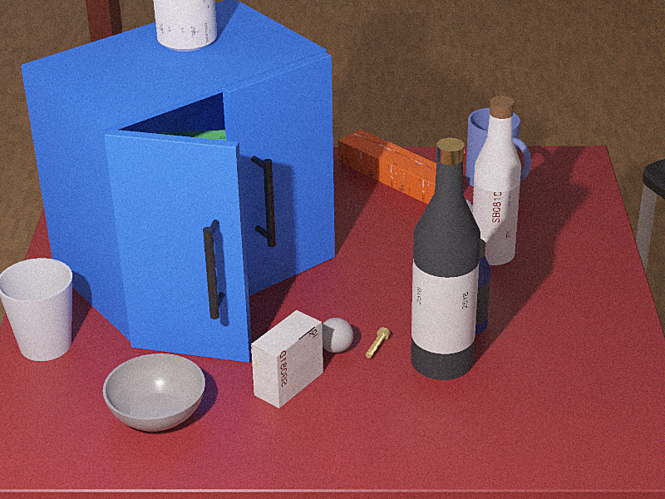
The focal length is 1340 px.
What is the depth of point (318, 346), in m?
1.582
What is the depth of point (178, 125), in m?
1.822
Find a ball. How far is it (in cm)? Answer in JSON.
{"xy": [337, 334], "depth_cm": 161.6}
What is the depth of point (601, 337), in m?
1.661
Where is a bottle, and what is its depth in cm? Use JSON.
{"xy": [445, 274], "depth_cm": 151.0}
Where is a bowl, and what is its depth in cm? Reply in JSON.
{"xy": [154, 391], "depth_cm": 157.9}
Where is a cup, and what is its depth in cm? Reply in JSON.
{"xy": [41, 317], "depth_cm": 159.1}
